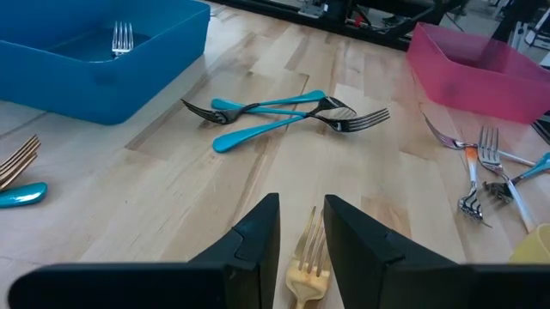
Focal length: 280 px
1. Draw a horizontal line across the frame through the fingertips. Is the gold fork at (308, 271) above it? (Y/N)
N
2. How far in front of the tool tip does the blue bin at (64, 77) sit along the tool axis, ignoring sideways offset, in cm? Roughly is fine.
about 14 cm
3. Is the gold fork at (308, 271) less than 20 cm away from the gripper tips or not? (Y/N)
Y
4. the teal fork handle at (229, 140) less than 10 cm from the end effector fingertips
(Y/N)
N
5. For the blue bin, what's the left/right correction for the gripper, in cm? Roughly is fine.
left: 19 cm
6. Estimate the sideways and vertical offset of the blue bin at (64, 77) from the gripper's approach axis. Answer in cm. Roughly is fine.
left: 19 cm; up: 4 cm
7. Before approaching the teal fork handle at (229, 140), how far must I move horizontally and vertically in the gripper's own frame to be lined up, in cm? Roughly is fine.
left: 6 cm; down: 2 cm
